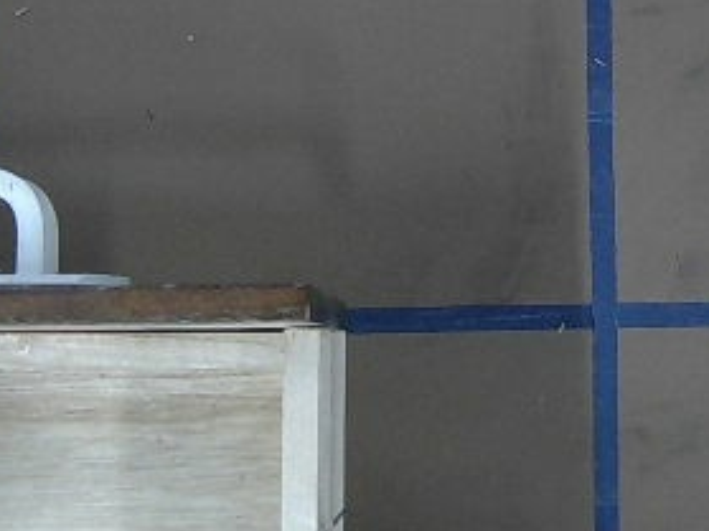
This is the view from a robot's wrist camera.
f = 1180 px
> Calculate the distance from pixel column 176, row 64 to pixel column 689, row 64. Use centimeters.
20.1
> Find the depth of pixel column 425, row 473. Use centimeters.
46.9
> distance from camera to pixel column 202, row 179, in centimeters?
47.2
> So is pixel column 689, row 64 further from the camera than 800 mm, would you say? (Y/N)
N
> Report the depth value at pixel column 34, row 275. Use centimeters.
32.8
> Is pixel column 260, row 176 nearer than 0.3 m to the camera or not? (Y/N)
N
